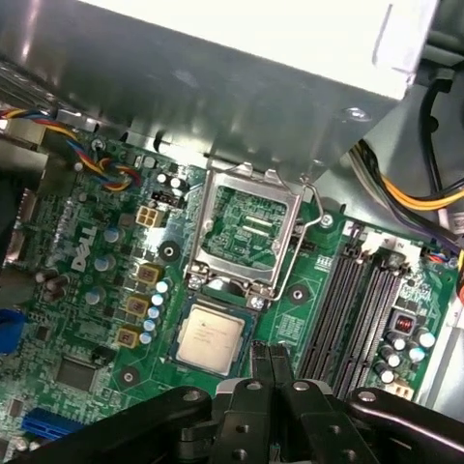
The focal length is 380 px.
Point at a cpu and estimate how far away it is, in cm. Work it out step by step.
Location: (208, 334)
Opposite edges: (180, 330), (239, 350)
Apparent size = sqrt((239 - 180)^2 + (350 - 330)^2) = 62 px
Real size ≈ 3.4 cm
Depth = focal length * real size / apparent size = 380 * 3.4 / 62 = 20.8 cm
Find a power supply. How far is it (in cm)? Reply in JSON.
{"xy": [235, 58], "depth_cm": 7.4}
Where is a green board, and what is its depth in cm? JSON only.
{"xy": [90, 291], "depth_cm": 21.4}
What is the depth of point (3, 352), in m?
0.207
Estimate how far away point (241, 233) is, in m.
0.212
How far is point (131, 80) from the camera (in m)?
0.113
